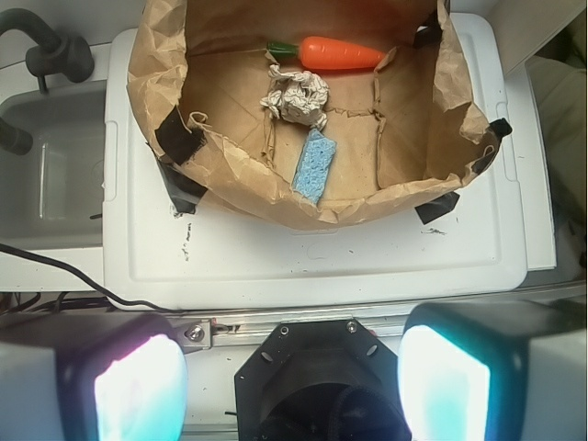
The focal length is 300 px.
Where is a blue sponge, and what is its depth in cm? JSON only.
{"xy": [315, 164], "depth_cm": 27.6}
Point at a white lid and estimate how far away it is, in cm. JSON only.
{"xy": [322, 257], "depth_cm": 28.6}
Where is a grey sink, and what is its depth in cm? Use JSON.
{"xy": [46, 164], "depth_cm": 38.5}
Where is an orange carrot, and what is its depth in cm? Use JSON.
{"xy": [340, 52], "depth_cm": 28.1}
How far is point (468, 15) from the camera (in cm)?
29.9
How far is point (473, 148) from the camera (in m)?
0.181
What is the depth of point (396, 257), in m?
0.284
